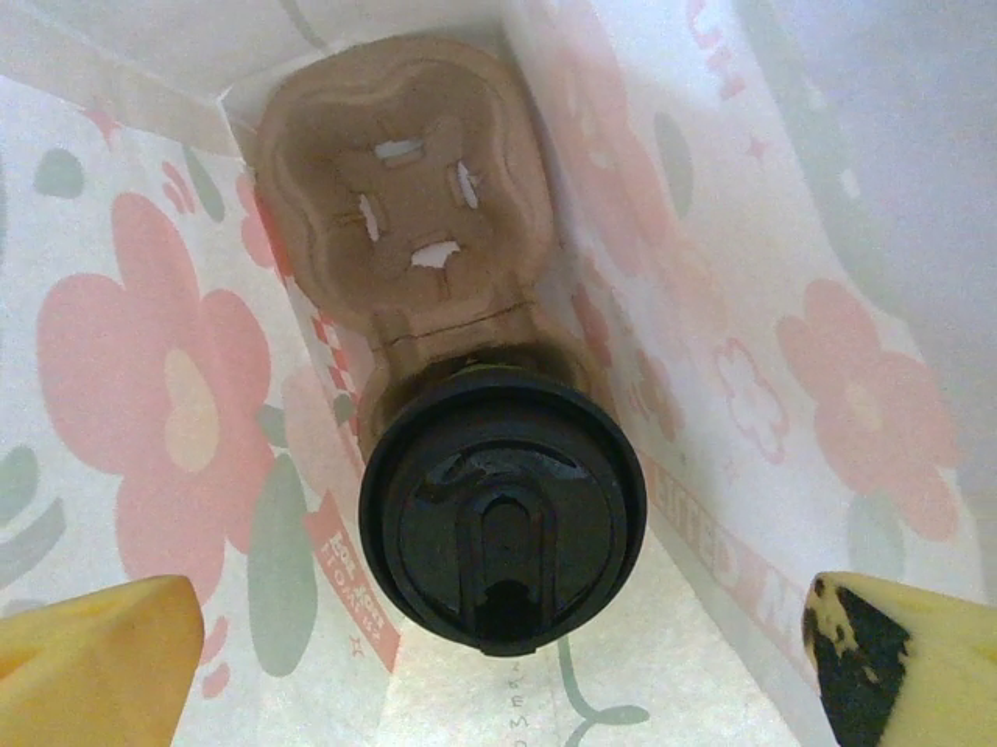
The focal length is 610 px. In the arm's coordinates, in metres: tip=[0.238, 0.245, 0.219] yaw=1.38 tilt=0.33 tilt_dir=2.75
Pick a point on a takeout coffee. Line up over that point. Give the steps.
Takeout coffee: at (502, 531)
Spot straight below the gripper: (480, 462)
Gap right in the image ≈ 0.005 m
Gap up in the image ≈ -0.020 m
Image right, in the arm's axes = (cos(yaw), sin(yaw)) = (cos(1.38), sin(1.38)) = (0.190, 0.982)
Image up, in the arm's axes = (-sin(yaw), cos(yaw)) = (-0.982, 0.190)
Move = gap right × image right + gap up × image up = 0.005 × (0.190, 0.982) + (-0.020) × (-0.982, 0.190) = (0.021, 0.001) m
Goal = tip + move = (0.238, 0.245) + (0.021, 0.001) = (0.259, 0.246) m
Length of the move = √(0.021² + 0.001²) = 0.021 m
Lined up to begin with (within 0.02 m)? 0.021 ≥ 0.02, so no
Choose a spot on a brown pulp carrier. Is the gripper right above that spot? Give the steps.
Brown pulp carrier: at (408, 187)
Spot straight below the gripper: (480, 462)
Gap right in the image ≈ -0.027 m
Gap up in the image ≈ 0.096 m
Image right, in the arm's axes = (cos(yaw), sin(yaw)) = (cos(1.38), sin(1.38)) = (0.190, 0.982)
Image up, in the arm's axes = (-sin(yaw), cos(yaw)) = (-0.982, 0.190)
Move = gap right × image right + gap up × image up = -0.027 × (0.190, 0.982) + 0.096 × (-0.982, 0.190) = (-0.099, -0.008) m
Goal = tip + move = (0.238, 0.245) + (-0.099, -0.008) = (0.139, 0.237) m
Length of the move = √((-0.099)² + (-0.008)²) = 0.099 m
Lined up (within 0.02 m)? 0.099 ≥ 0.02, so no
